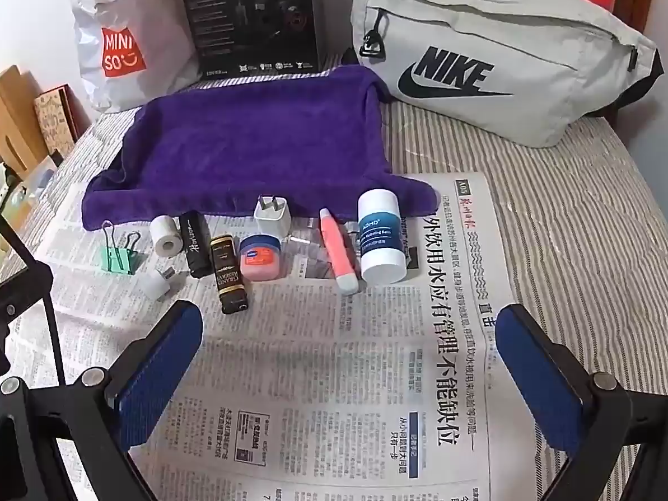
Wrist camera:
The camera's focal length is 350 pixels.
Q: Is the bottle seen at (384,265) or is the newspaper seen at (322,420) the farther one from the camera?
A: the bottle
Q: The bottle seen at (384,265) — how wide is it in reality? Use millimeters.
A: 33 mm
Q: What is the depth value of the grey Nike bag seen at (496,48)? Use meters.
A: 0.337 m
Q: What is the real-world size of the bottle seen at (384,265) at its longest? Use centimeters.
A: 8.1 cm
